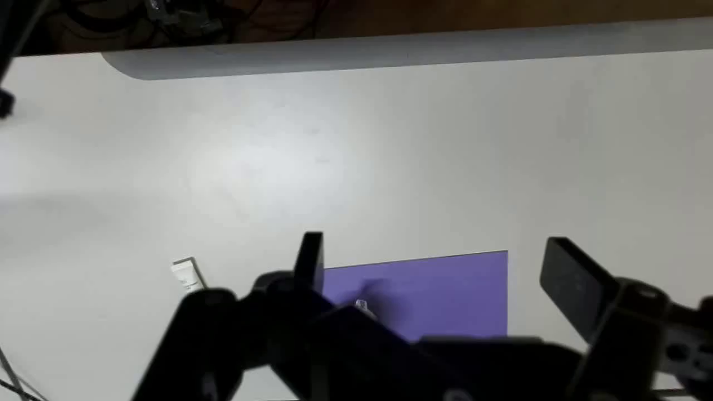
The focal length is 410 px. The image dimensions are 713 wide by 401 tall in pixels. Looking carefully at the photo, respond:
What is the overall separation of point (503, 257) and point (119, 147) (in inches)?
21.63

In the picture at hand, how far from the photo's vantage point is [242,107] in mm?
510

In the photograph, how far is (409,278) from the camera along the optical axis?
615 millimetres

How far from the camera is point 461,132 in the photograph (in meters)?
0.522

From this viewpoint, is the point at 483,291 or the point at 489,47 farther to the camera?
the point at 483,291

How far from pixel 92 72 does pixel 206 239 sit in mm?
253

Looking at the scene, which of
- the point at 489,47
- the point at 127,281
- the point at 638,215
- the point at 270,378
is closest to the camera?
the point at 489,47

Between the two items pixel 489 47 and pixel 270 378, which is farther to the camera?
pixel 270 378

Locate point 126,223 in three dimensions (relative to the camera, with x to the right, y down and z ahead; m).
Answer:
(-0.328, 0.030, 0.578)

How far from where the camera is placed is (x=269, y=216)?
1.876 ft

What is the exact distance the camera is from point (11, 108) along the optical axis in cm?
51.0

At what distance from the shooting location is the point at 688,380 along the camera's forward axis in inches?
4.49

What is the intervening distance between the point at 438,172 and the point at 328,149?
0.149 m

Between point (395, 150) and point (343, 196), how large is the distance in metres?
0.094

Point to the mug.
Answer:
[361, 304]

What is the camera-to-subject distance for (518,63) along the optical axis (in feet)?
1.601

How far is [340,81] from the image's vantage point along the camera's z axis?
49.7cm

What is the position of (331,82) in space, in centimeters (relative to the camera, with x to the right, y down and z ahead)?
(-3.3, -14.7, 49.7)
